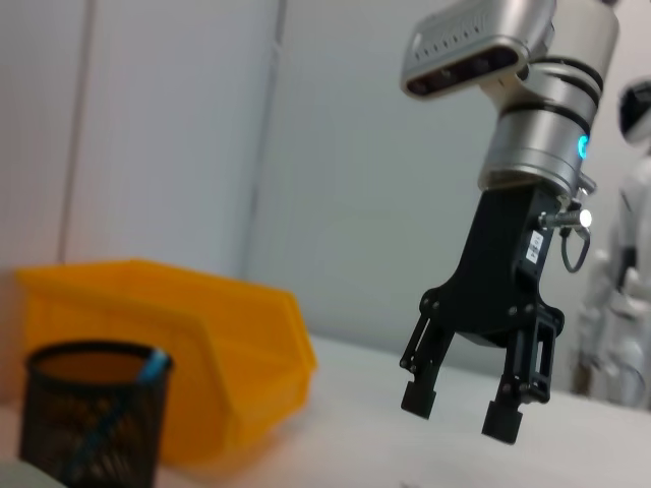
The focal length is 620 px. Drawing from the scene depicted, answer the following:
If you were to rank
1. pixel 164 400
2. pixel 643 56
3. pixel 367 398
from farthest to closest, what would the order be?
pixel 643 56, pixel 367 398, pixel 164 400

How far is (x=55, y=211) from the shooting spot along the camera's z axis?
0.55 m

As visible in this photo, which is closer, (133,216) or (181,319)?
(181,319)

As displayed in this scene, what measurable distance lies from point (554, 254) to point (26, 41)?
6.869 ft

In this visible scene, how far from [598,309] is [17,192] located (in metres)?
1.97

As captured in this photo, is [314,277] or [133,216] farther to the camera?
[314,277]

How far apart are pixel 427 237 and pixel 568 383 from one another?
1.64 meters

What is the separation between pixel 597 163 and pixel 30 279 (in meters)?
2.04

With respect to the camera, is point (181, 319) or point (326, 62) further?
point (326, 62)

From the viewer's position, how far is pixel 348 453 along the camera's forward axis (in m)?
0.51

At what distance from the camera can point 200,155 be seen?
753 millimetres

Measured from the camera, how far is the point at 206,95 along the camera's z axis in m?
0.74

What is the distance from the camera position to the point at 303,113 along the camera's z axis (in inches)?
35.12

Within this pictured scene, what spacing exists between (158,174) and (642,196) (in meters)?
1.52

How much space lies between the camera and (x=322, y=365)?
741 mm

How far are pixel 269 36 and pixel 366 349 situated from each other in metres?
0.46

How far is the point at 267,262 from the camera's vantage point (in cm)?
91.7

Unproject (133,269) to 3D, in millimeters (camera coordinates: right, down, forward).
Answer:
(-181, 23, 608)

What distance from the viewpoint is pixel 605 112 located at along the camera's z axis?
210.6cm

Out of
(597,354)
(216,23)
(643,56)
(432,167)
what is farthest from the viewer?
(643,56)

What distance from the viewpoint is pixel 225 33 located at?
759 millimetres

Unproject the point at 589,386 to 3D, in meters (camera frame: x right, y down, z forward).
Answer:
(0.918, 0.477, 2.121)

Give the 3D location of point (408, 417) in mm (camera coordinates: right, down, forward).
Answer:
(88, 168, 611)
